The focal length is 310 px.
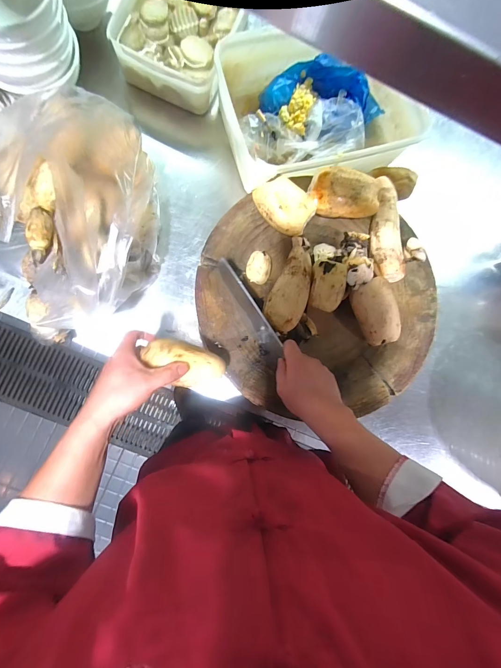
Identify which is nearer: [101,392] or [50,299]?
[101,392]

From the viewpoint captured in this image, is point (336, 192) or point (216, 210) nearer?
point (336, 192)

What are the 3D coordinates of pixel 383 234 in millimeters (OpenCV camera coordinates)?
(243, -183, 572)

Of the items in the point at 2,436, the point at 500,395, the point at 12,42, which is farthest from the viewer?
the point at 2,436

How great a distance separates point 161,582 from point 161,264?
0.531 metres

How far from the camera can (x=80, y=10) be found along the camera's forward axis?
627mm

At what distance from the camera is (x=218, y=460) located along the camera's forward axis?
38.1cm

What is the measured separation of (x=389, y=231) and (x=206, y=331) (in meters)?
0.381

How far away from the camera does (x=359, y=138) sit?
641 mm

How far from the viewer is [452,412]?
0.707 metres

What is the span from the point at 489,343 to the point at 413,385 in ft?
0.732

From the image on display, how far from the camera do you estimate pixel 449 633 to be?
0.182 m

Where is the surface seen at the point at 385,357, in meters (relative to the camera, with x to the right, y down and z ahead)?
(0.259, 0.046, 0.599)

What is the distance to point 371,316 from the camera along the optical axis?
546 mm

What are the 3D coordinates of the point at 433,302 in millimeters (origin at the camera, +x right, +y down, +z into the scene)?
(364, -63, 622)

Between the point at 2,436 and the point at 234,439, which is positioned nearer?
the point at 234,439

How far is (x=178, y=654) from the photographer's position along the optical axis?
0.600 ft

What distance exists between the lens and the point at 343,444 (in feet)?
1.392

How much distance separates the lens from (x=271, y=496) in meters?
0.315

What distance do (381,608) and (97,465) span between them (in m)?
0.321

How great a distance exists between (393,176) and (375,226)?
0.178 meters

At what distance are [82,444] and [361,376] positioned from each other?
18.46 inches

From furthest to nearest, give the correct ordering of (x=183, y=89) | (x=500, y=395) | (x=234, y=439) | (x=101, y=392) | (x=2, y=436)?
(x=2, y=436)
(x=500, y=395)
(x=183, y=89)
(x=234, y=439)
(x=101, y=392)
